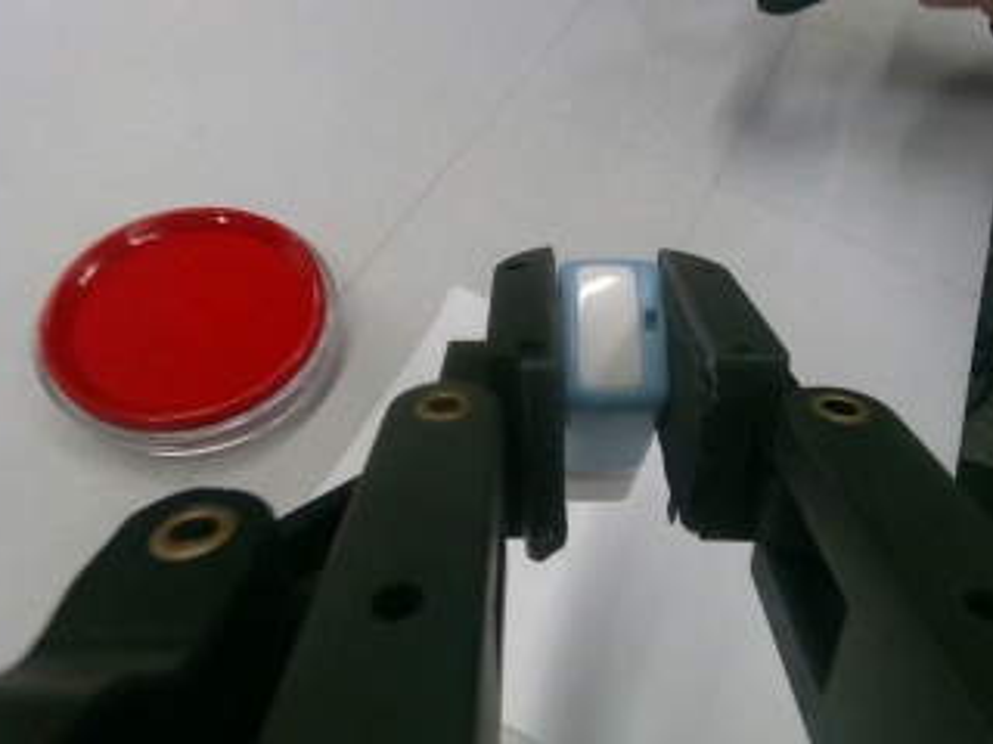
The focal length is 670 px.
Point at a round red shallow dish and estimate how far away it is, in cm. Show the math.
Position in the image: (187, 314)
Edge pixels: (41, 320), (327, 320)
Span in pixels = 327 − 41 = 286 px
Physical span ≈ 7.5 cm
Distance = focal length × physical span ÷ span in pixels = 670 × 7.5 ÷ 286 = 17.6 cm
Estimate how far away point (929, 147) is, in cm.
29.4
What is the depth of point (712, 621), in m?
0.18
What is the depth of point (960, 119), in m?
0.31
